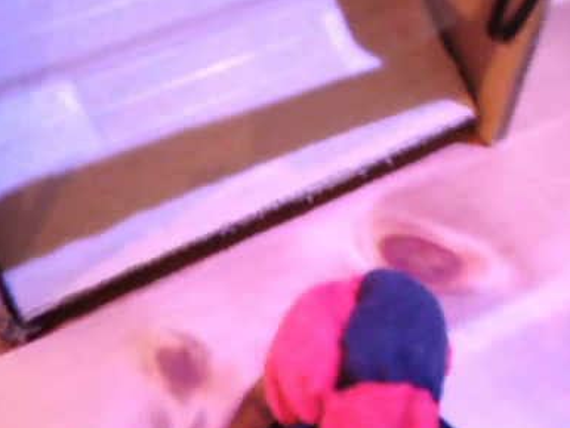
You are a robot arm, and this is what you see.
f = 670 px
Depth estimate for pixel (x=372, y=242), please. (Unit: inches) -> 8.3 inches.
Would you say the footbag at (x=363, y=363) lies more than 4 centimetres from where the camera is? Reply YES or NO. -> YES.
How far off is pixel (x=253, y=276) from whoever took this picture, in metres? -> 0.203 metres.
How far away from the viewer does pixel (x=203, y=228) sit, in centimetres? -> 20.4 centimetres.
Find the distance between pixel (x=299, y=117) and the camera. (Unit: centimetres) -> 22.1 centimetres.
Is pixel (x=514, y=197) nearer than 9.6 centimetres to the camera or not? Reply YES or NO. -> NO.
